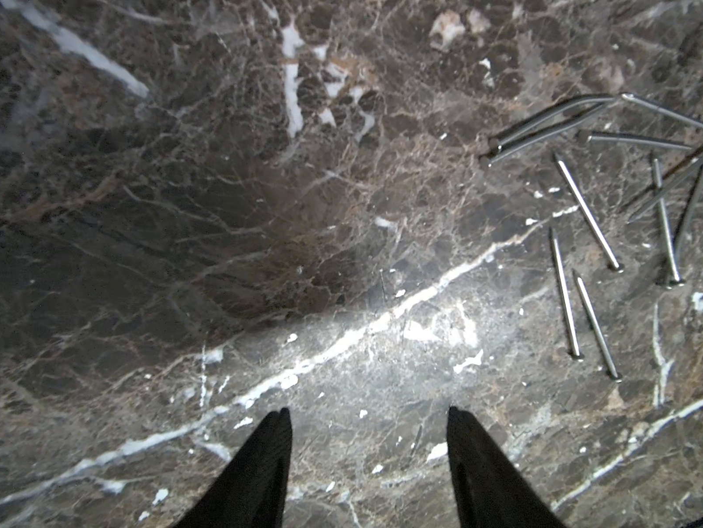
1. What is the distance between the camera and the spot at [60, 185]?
around 11.7 cm
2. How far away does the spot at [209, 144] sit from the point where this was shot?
around 12.1 cm
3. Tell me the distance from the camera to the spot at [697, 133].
around 15.1 cm
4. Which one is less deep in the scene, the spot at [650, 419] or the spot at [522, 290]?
the spot at [522, 290]
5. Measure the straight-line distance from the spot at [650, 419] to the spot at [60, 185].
around 34.0 cm
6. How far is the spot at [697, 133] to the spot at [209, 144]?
around 25.2 cm
